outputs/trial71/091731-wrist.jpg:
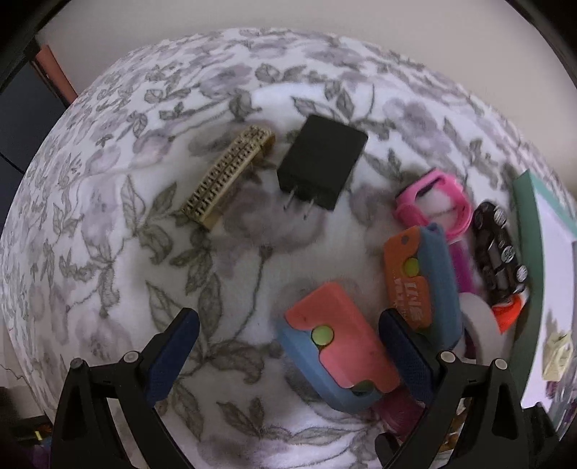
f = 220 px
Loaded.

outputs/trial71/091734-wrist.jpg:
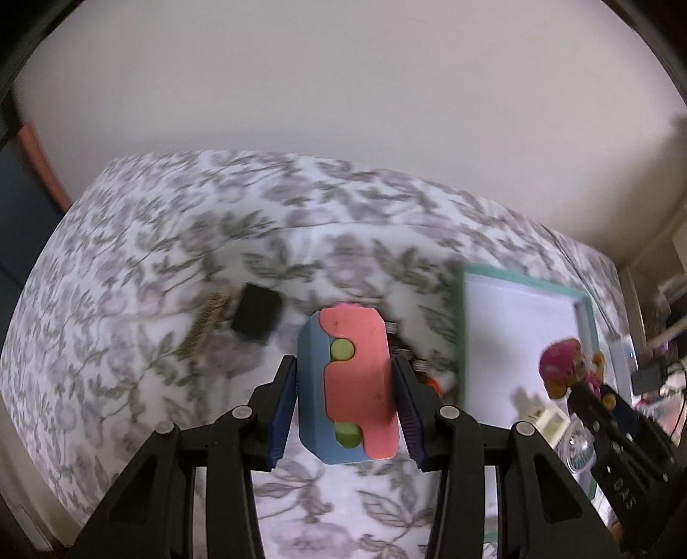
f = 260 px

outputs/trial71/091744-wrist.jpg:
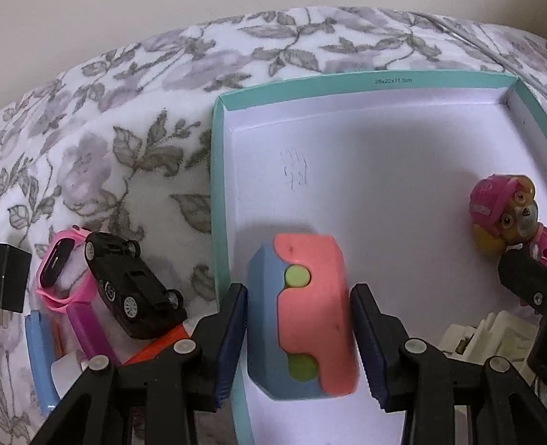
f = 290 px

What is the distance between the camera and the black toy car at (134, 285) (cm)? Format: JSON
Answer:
{"answer_cm": 13.1}
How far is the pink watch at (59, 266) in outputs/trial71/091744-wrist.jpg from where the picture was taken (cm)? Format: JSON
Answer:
{"answer_cm": 16.2}
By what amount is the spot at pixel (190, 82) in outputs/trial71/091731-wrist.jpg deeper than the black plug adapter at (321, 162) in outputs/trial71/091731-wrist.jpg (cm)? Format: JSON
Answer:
{"answer_cm": 7.1}
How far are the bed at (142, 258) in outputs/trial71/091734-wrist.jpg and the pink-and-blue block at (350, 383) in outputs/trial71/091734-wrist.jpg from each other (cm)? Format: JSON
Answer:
{"answer_cm": 35.2}
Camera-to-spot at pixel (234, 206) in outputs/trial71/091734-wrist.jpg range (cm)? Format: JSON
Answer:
{"answer_cm": 33.4}
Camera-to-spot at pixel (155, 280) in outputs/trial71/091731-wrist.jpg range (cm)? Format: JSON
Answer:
{"answer_cm": 12.5}
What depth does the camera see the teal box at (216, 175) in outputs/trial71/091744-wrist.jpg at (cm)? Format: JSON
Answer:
{"answer_cm": 14.3}
